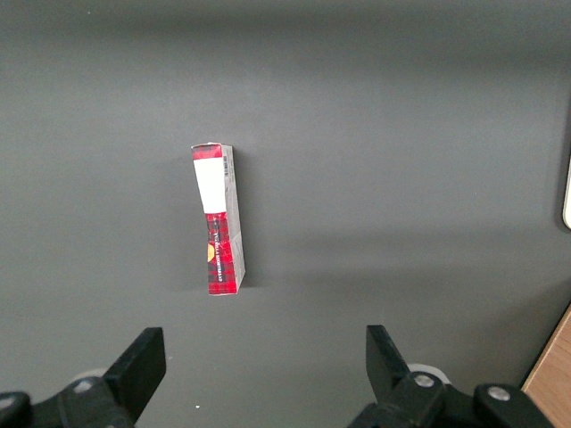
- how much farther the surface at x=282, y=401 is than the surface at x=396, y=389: 518 mm
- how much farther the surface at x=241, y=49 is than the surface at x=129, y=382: 385 mm
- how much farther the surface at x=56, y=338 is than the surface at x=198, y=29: 95 mm
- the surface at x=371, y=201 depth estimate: 538 mm
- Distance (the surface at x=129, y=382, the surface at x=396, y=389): 82 mm
